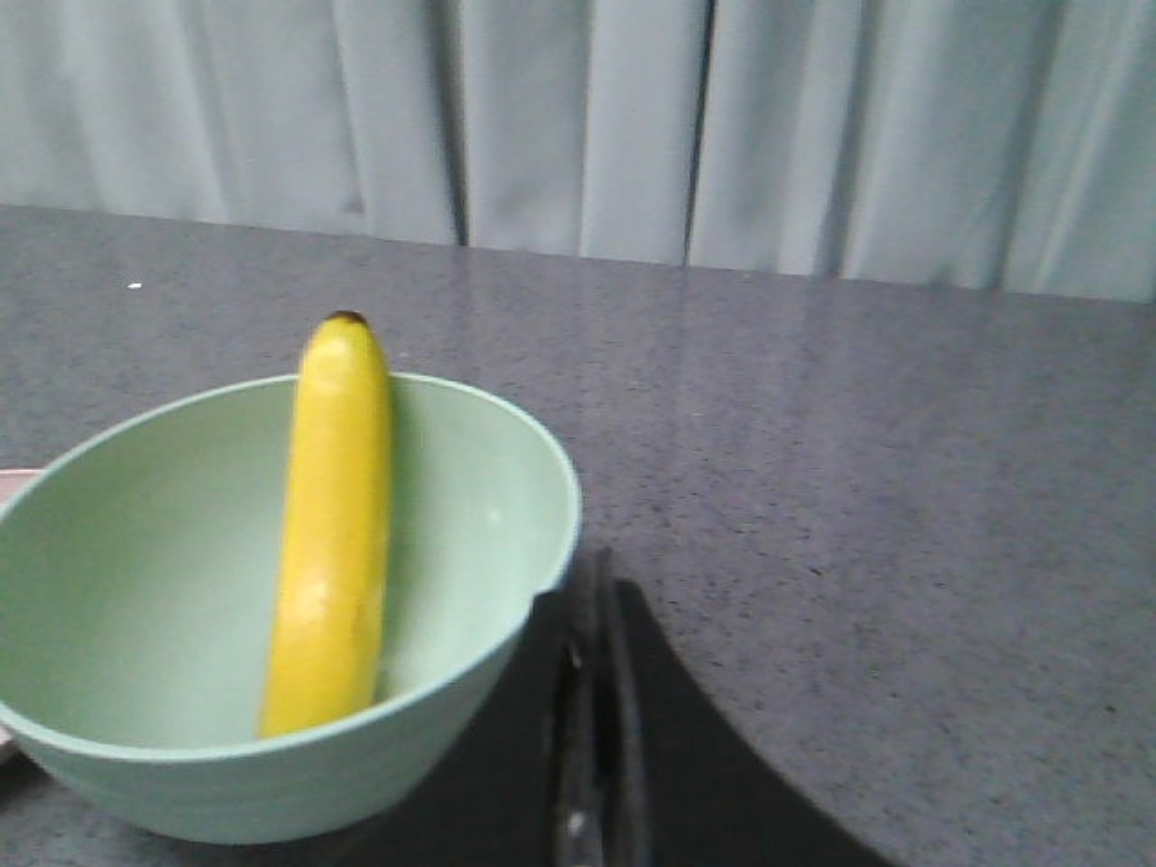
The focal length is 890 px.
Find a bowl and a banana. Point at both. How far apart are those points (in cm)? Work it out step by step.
Bowl: pixel (141, 542), depth ≈ 35.6 cm
Banana: pixel (335, 546), depth ≈ 33.3 cm
Difference across the image ≈ 8.2 cm
Depth difference = 35.6 - 33.3 = 2.3 cm
Straight-line distance = √(difference across the image² + depth difference²) = √(8.2² + 2.3²) = 8.5 cm
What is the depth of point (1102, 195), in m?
0.637
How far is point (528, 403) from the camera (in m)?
0.553
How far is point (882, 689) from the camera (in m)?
0.361
